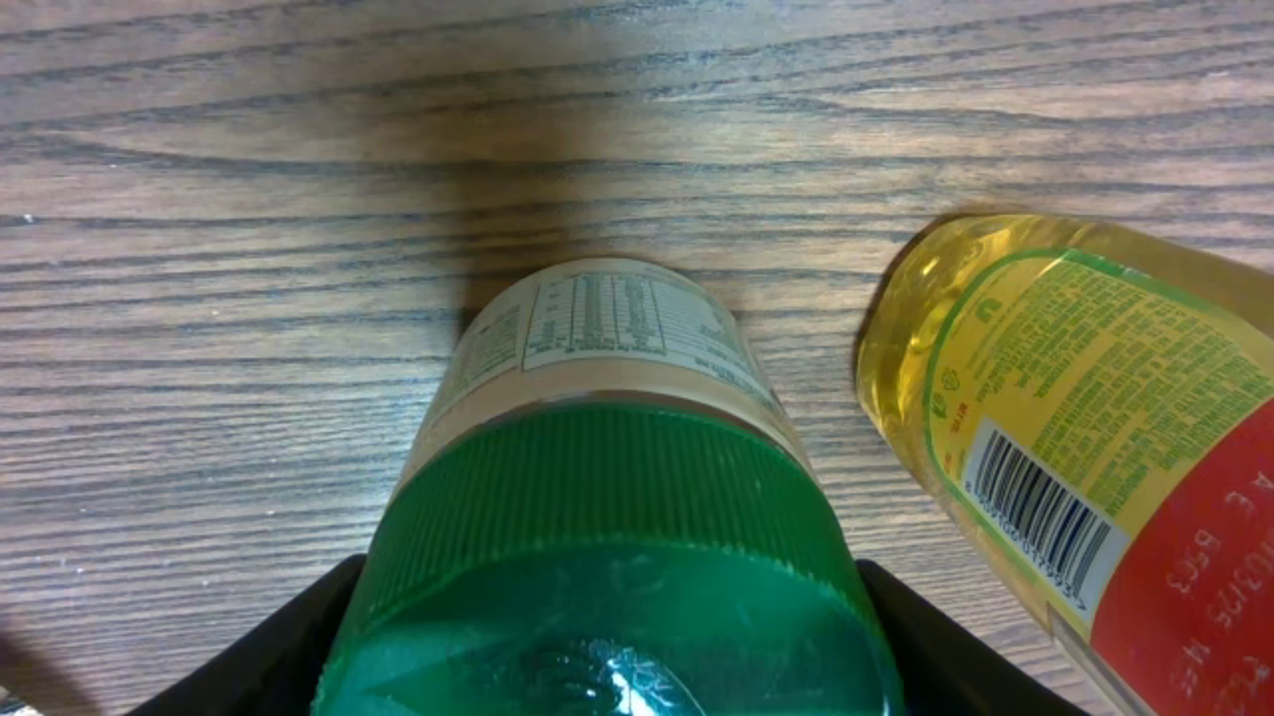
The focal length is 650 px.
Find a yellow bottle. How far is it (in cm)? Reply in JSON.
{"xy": [1067, 349], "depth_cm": 10.0}
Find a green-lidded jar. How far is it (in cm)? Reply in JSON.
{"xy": [608, 575], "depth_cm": 6.2}
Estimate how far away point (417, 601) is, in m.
0.061
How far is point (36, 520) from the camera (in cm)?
14.4
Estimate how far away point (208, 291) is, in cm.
12.8
